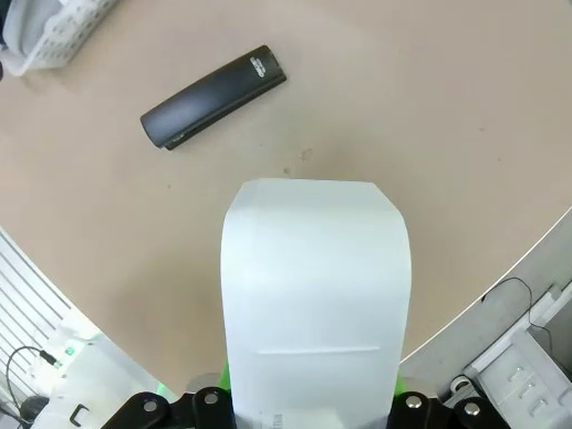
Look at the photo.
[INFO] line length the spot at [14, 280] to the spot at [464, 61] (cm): 57.2
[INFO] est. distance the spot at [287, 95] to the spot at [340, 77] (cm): 4.6
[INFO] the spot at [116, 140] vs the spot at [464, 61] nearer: spot at [464, 61]
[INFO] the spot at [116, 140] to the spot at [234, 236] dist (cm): 31.1
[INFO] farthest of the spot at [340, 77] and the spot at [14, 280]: spot at [14, 280]
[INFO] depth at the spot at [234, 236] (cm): 8.9
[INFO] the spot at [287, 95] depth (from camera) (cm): 32.6
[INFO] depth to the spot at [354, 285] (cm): 8.6
